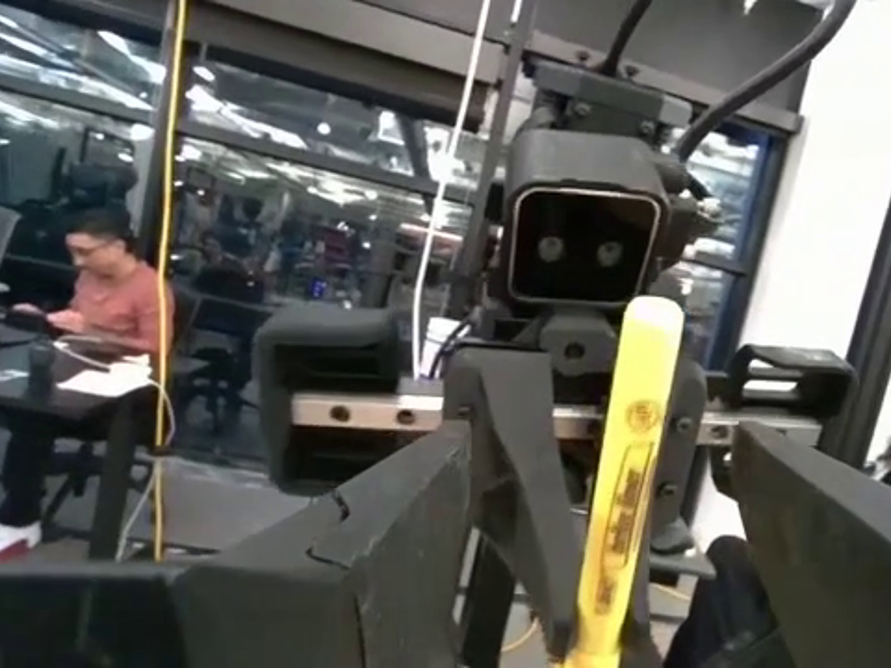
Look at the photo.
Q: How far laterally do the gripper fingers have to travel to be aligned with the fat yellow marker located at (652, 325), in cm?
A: 1.0 cm right.
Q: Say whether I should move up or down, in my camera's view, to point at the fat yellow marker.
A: Up.
